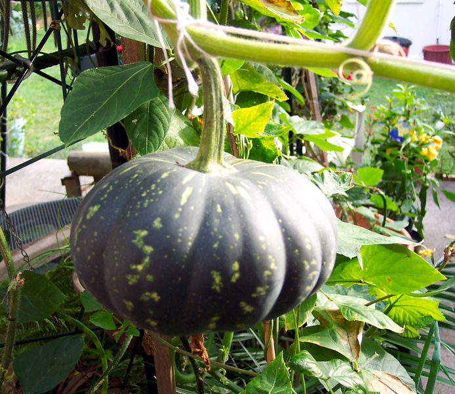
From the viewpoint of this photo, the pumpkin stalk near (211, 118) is 48.4 centimeters away.
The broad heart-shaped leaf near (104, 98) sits 58.7 centimeters from the camera.
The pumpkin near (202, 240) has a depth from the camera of 46.7 centimeters.
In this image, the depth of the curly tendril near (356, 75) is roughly 42.6 centimeters.
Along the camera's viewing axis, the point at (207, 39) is 43.9 centimeters out.
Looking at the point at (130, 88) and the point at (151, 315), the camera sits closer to the point at (151, 315).
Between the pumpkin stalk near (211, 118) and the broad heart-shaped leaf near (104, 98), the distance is 14.3 centimeters.
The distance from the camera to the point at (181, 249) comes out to 46.1 centimeters.
